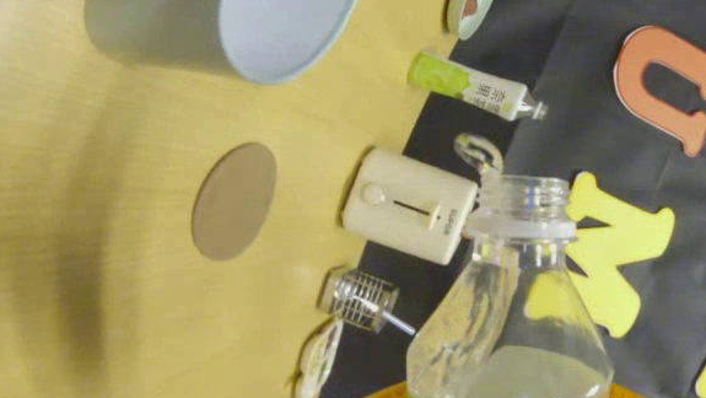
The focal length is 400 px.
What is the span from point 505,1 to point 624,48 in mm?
294

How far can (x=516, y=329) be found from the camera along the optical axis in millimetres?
92

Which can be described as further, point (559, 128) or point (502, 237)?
point (559, 128)

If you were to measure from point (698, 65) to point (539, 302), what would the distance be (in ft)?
3.203

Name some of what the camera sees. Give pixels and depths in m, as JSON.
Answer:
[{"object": "open bottle", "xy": [507, 391], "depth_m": 0.085}]

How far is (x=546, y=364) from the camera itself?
8.5 centimetres

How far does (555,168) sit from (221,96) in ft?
2.216

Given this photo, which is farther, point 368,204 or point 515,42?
point 515,42

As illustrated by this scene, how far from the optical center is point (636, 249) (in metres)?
0.687

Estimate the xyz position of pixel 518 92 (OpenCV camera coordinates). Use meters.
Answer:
(0.222, -0.177, 0.505)

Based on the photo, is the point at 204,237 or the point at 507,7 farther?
the point at 507,7

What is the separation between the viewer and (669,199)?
2.172ft

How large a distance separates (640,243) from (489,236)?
82.1 centimetres

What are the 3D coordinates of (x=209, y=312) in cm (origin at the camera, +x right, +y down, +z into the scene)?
(-15.9, 12.3, 37.4)

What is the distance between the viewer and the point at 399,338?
2.652 feet

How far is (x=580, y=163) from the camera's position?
2.334 feet

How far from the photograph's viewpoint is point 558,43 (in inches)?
27.73

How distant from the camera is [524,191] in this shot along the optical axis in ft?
0.327
